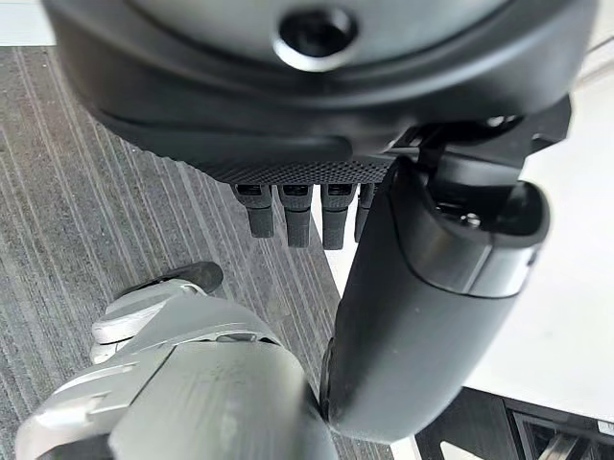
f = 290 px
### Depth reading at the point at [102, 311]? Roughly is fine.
494 mm

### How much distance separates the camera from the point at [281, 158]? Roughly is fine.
65 mm

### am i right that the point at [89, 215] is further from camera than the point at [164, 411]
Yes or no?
yes

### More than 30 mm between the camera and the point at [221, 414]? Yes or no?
yes

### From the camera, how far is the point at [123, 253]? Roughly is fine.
516 mm

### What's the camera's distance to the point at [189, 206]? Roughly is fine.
577 mm

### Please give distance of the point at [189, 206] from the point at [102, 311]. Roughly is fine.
235 mm

